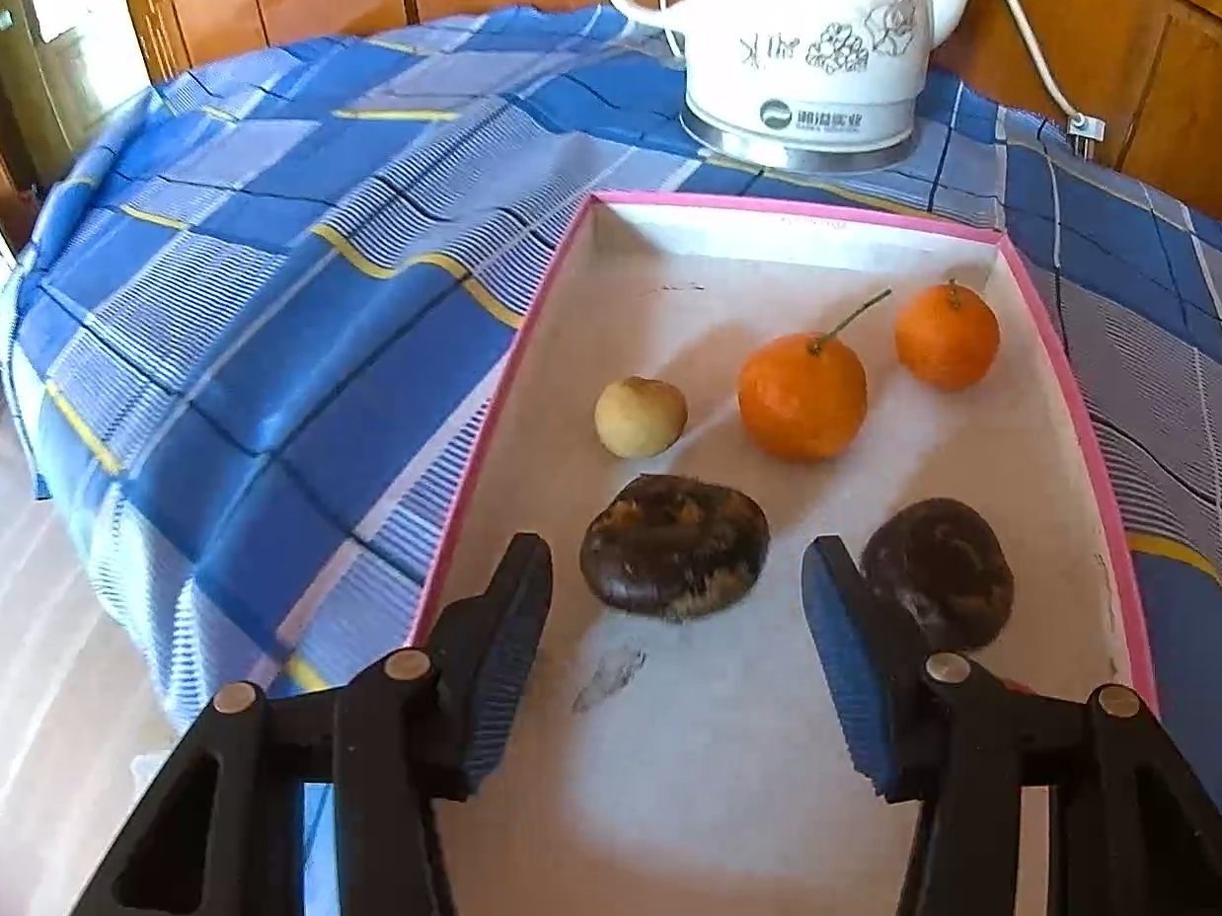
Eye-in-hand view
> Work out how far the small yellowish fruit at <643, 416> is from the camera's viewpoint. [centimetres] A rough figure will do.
18cm
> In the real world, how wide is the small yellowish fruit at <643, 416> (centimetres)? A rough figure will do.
3cm
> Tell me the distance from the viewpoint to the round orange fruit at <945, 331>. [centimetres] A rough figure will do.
19cm
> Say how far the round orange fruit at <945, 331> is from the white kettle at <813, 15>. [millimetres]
183mm
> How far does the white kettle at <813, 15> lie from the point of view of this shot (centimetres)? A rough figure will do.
26cm
